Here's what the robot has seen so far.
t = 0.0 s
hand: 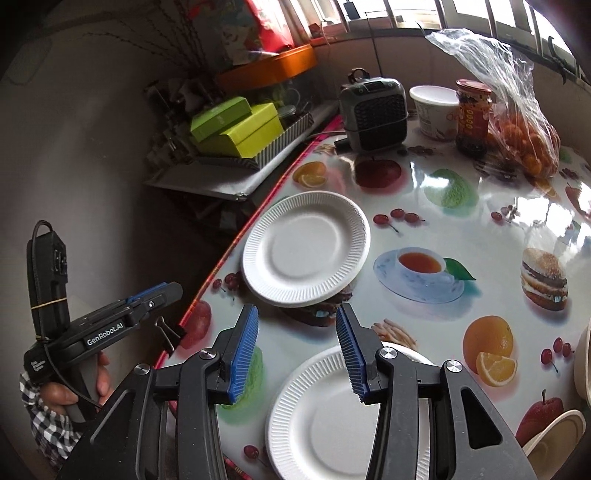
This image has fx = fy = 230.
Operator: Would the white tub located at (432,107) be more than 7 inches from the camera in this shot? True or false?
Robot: true
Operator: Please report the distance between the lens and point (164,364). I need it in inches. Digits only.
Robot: 10.8
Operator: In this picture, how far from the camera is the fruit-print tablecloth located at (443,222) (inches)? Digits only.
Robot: 9.7
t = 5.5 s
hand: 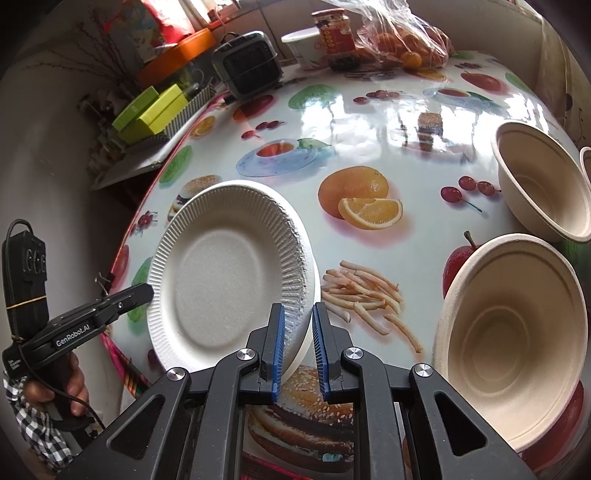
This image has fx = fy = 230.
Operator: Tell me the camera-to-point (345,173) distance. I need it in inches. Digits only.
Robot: 8.2
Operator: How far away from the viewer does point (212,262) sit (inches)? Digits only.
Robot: 6.9
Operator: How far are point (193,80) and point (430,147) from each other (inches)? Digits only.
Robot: 27.3
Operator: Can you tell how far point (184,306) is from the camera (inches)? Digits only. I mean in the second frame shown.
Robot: 7.0
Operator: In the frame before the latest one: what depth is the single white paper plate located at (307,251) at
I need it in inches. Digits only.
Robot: 11.5
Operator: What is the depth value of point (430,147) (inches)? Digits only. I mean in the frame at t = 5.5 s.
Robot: 7.4
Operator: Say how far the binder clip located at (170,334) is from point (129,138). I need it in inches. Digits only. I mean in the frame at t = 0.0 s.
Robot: 36.1
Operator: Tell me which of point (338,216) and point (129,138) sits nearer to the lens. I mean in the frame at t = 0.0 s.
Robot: point (338,216)
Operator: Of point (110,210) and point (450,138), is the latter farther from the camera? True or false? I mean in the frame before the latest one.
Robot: false
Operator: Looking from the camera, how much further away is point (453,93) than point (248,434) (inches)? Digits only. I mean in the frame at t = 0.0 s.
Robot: 3.7
